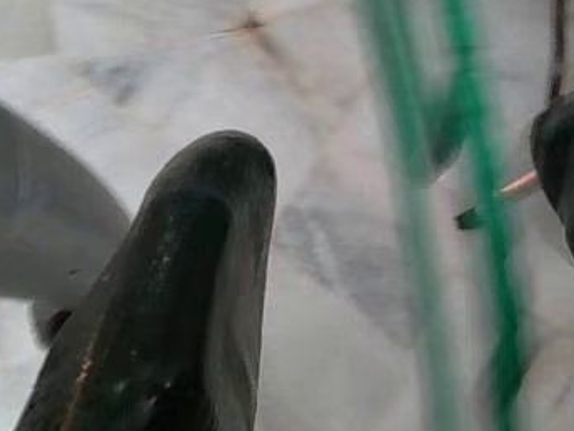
The camera sees the spot at pixel (553, 358) at a depth of 0.861m.
The depth at the spot at pixel (10, 269) is 0.400m.
In this image, the depth of the spot at pixel (226, 97) is roughly 1.029m.
